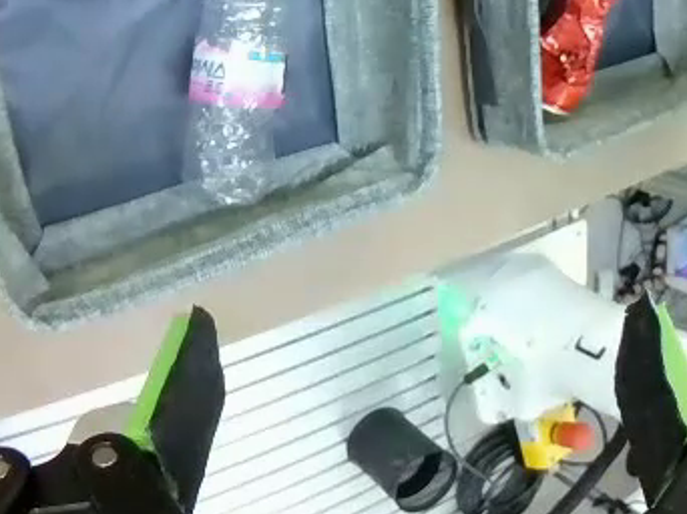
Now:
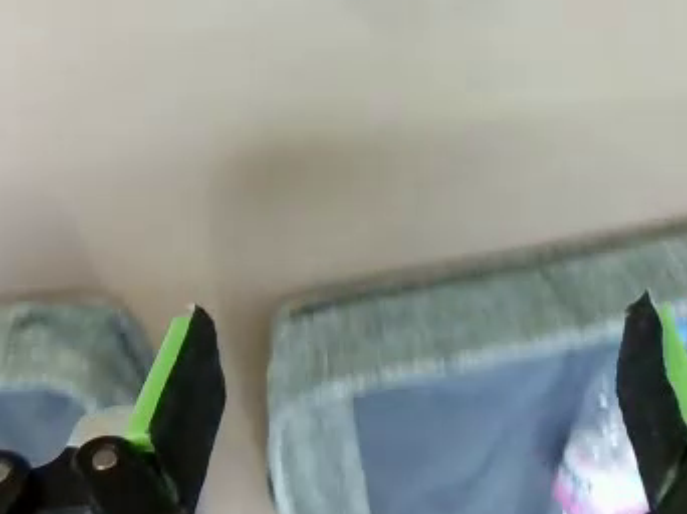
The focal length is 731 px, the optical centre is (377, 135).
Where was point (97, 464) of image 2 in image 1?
on the gripper
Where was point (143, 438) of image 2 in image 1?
on the gripper
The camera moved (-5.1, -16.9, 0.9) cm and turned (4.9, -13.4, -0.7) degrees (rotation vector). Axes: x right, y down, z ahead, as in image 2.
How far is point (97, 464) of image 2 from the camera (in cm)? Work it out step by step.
In image 1: it moves with the camera, so can't triangulate
Estimated depth ≈ 9.3 cm
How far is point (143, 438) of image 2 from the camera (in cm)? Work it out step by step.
In image 1: it moves with the camera, so can't triangulate
Estimated depth ≈ 10.1 cm
